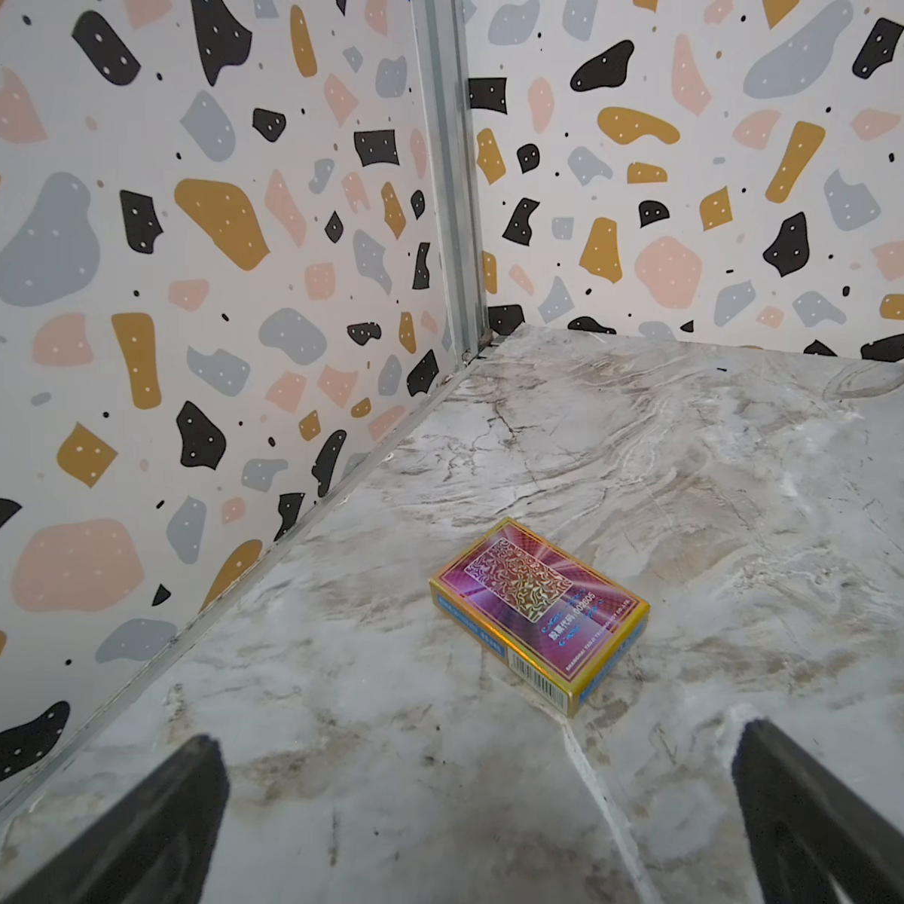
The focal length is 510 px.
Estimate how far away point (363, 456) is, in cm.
46.8
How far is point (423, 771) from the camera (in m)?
0.20
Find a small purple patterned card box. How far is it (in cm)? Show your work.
Location: (556, 619)
Opposite edges: (471, 547), (612, 664)
Size in the image = √((612 − 471)² + (664 − 547)²) = 183 px
Real size ≈ 8.8 cm
Depth = focal length × real size / size in the image = 510 × 8.8 / 183 = 24.5 cm
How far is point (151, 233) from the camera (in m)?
0.28
